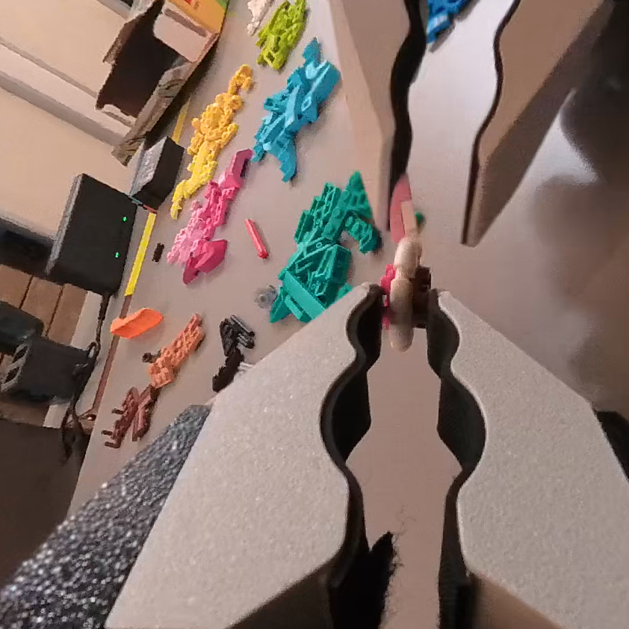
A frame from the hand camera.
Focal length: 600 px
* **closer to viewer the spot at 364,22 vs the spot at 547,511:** spot at 547,511
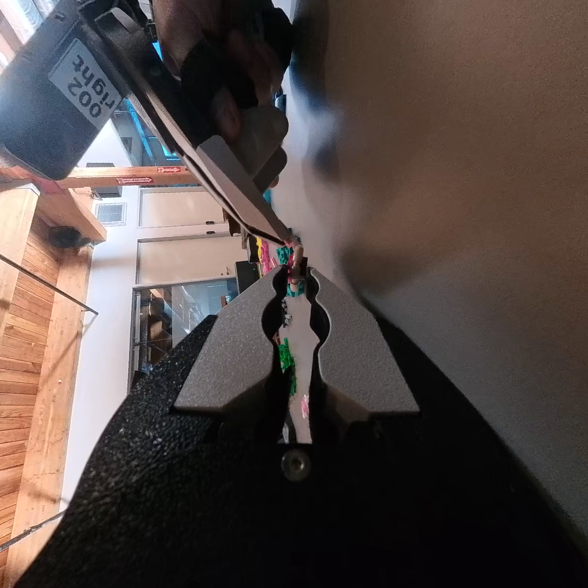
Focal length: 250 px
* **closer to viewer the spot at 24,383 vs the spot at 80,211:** spot at 24,383
